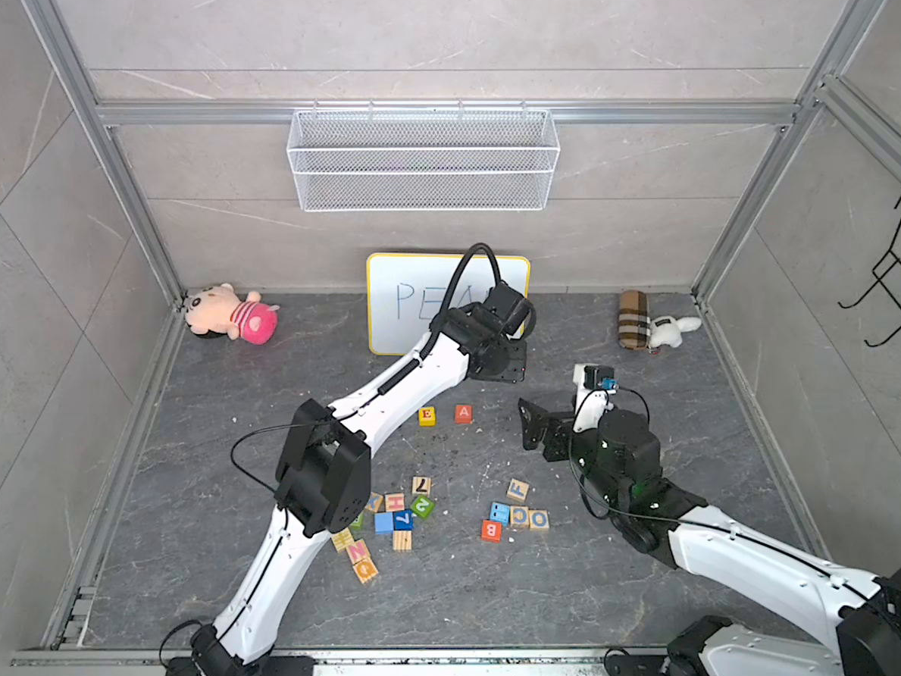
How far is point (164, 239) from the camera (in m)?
1.159
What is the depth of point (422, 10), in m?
0.824
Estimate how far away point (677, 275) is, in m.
1.255
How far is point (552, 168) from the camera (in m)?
0.891
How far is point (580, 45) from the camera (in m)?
0.866
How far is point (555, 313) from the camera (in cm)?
120.1
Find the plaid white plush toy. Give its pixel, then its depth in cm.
(636, 330), 111.9 cm
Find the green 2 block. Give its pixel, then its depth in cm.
(422, 506), 90.6 cm
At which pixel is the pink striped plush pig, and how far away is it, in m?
(211, 311), 1.100 m
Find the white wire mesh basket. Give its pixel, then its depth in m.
(338, 169), 0.955 m
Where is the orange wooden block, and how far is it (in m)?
(365, 570), 0.842 m
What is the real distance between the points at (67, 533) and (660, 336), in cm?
113.9
